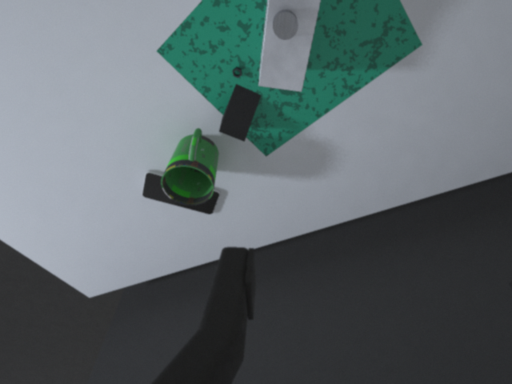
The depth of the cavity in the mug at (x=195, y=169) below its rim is 9.1 centimeters.
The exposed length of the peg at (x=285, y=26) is 1.3 centimeters.
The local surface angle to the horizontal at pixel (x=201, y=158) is 88 deg.
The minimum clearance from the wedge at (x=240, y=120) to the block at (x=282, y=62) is 4.1 centimeters.
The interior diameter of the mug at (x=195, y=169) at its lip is 7.7 centimeters.
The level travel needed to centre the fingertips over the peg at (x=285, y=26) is 2.2 centimeters.
